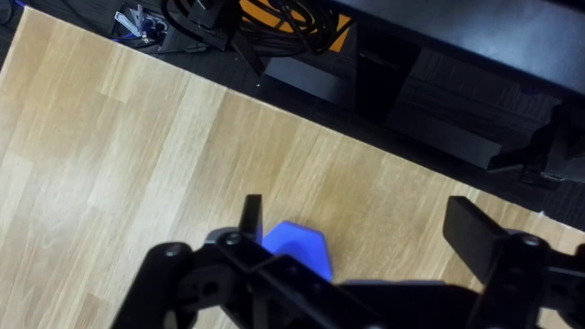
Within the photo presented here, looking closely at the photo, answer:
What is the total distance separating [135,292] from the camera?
0.293ft

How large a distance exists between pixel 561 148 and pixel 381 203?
0.128m

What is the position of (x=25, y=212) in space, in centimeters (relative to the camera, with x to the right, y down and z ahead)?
(-20.2, 3.7, 25.6)

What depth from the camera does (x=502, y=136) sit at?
3.282ft

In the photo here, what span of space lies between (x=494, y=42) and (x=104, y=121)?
0.841 ft

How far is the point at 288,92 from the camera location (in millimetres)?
1044

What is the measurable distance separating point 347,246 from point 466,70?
1006 millimetres

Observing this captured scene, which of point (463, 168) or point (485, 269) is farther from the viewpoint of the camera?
point (463, 168)

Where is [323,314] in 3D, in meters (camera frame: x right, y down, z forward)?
(0.007, 0.033, 0.075)

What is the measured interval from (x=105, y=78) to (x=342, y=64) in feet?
2.985

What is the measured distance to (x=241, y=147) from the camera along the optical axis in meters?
0.224

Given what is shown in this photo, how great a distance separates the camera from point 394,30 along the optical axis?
0.203 m

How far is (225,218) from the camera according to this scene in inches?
8.83

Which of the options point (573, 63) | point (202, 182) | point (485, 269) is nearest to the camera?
point (485, 269)

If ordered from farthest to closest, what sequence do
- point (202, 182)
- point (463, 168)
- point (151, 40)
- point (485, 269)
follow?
point (151, 40), point (463, 168), point (202, 182), point (485, 269)

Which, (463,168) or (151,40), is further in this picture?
(151,40)

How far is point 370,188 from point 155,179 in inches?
5.76

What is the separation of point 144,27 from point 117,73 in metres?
1.067

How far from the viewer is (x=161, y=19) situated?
1.145 m

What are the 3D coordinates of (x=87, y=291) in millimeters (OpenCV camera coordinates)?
(-147, 92, 242)

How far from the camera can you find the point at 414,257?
20.2 centimetres

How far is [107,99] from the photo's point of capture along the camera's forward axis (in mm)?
245

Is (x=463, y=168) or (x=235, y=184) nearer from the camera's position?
(x=235, y=184)
